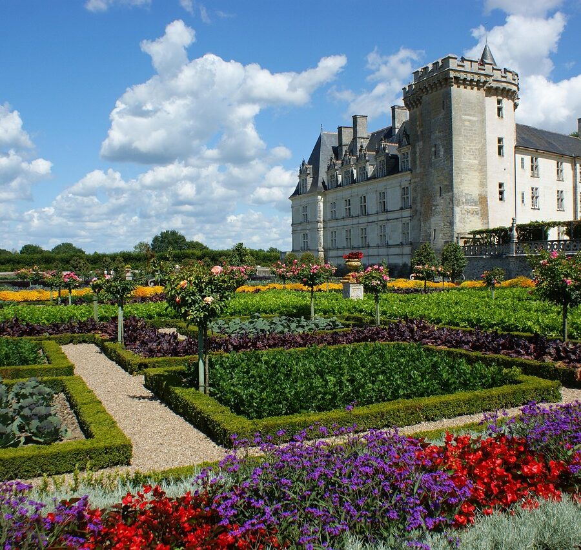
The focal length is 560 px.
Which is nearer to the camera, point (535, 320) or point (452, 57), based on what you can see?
point (535, 320)

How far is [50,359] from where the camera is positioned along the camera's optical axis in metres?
11.7

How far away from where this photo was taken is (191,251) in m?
56.1

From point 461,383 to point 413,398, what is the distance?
1228mm

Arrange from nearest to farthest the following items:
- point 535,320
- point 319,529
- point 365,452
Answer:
point 319,529 < point 365,452 < point 535,320

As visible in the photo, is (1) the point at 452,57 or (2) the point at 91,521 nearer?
(2) the point at 91,521

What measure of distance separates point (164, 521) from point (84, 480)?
1.70 metres

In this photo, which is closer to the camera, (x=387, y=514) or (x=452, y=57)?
(x=387, y=514)

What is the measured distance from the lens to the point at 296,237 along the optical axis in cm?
5481

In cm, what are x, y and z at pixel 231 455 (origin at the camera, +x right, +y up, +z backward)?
(-48, -148, -456)

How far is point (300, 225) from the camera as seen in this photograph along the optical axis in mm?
54219

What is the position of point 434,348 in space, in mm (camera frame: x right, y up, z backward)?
(3109, -1586, -12062)

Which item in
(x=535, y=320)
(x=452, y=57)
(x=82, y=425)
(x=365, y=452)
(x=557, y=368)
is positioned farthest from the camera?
(x=452, y=57)

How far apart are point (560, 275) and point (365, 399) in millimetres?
5692

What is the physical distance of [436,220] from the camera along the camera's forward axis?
36.6 m

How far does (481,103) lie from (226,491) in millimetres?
36378

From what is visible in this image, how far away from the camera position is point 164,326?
1817 centimetres

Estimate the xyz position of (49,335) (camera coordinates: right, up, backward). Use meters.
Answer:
(-6.67, -1.67, -15.41)

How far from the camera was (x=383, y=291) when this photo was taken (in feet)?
53.0

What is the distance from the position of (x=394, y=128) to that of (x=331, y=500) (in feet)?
144

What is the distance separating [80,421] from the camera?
25.9 ft

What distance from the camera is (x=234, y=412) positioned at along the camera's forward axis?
25.0 ft

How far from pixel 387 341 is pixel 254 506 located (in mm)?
9963
